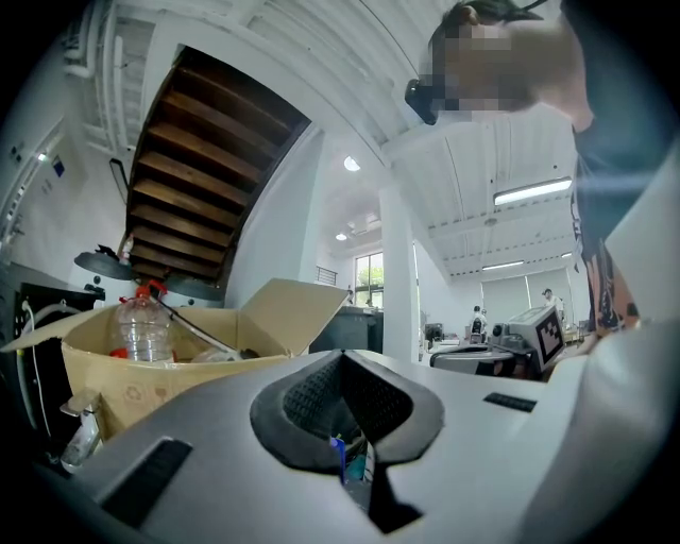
What is the distance between the camera and the surface at [202, 300]? Round it. Tell me briefly.
Answer: About 1.0 m from the camera.
What is the distance between the camera and the surface at [425, 207]? Round it. Tell me briefly.
Answer: About 2.3 m from the camera.
What is the distance between the camera and the surface at [194, 247]? Round it. Tell me briefly.
Answer: About 1.5 m from the camera.
What is the distance between the camera and the surface at [418, 318]? Round it. Tell me briefly.
Answer: About 1.2 m from the camera.
What is the distance between the camera and the surface at [282, 179]? Round it. Tell me briefly.
Answer: About 1.4 m from the camera.
